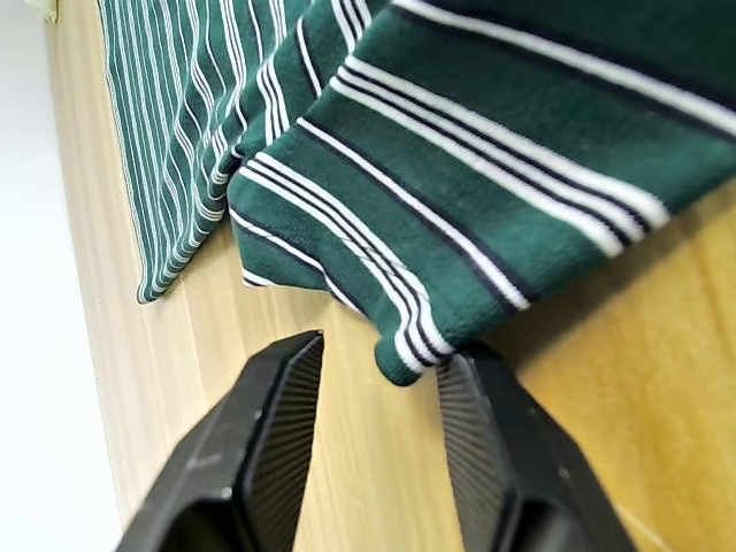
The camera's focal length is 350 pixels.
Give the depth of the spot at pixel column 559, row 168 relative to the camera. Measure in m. 0.07 metres.
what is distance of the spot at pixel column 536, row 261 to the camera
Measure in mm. 71 millimetres.
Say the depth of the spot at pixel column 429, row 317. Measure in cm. 8 centimetres.
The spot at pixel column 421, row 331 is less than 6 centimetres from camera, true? No.
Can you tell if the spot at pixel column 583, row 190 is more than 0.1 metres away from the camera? No.
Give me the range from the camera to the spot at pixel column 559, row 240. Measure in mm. 68 millimetres.
